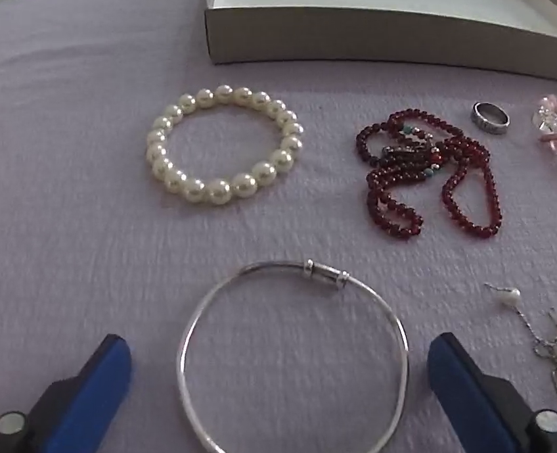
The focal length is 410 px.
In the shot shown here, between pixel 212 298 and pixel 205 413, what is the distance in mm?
38

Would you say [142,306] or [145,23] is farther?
[145,23]

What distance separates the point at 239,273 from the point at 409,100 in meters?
0.129

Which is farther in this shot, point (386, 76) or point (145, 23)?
point (145, 23)

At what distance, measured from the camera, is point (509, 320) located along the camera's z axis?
0.400 ft

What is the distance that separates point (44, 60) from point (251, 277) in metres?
0.231

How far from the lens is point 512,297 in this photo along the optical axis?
123 millimetres

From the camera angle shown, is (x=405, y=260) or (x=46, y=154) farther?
(x=46, y=154)

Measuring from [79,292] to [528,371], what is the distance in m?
0.158

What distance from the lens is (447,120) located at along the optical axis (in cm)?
18.5

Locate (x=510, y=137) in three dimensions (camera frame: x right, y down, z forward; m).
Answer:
(0.119, -0.046, 0.180)

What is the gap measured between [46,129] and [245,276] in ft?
0.465

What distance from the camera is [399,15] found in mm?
191

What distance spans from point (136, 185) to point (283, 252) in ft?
0.224

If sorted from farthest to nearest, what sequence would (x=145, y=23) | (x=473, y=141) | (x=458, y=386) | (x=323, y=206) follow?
(x=145, y=23), (x=473, y=141), (x=323, y=206), (x=458, y=386)

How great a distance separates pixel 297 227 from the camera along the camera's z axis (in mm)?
146

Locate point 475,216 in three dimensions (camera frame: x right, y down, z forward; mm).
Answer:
(79, -4, 149)

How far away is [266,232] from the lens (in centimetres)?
14.5

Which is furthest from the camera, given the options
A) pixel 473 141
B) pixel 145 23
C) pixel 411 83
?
pixel 145 23

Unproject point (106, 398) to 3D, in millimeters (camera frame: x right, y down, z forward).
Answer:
(-45, 44, 91)

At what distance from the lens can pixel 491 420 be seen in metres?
0.071

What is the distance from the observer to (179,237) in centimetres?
14.3

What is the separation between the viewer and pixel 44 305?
126 mm
